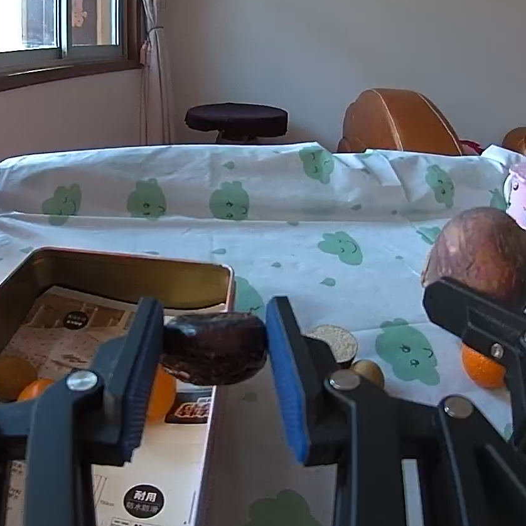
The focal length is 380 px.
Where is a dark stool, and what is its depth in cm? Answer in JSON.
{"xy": [236, 122], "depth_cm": 204.3}
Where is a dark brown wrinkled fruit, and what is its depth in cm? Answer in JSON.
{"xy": [205, 349], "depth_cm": 11.1}
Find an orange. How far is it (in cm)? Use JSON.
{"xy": [484, 372], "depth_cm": 18.2}
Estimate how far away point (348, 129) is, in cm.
207.1
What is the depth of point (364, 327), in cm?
25.8
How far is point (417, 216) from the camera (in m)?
0.43
